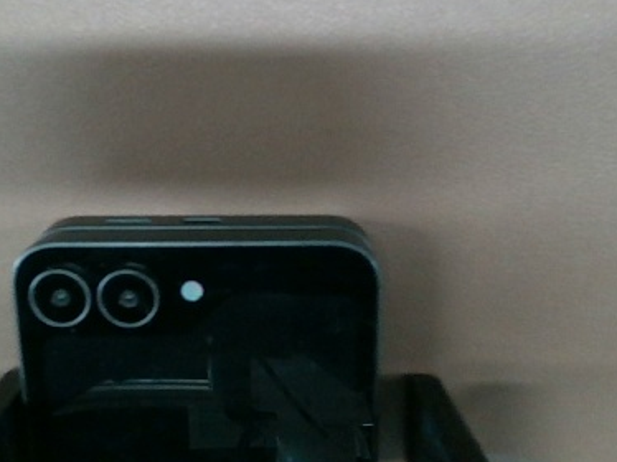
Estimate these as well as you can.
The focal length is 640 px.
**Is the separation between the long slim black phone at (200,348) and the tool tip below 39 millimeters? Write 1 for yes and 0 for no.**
0

